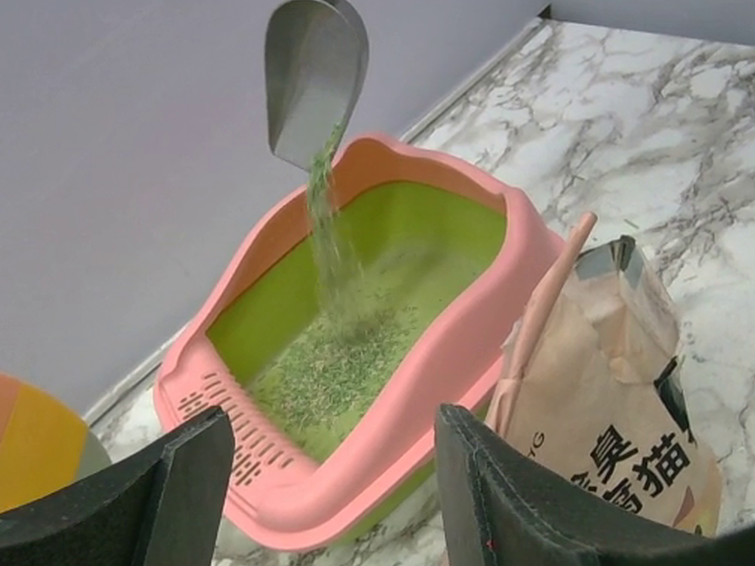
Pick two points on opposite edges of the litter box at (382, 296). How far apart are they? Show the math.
Physical span ≈ 34.5 cm
Edges: (229, 519), (472, 166)
Span in the image = √((472 - 229)² + (519 - 166)²) = 429 px
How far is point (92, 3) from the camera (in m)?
0.526
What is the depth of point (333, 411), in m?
0.575
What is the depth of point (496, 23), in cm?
83.0
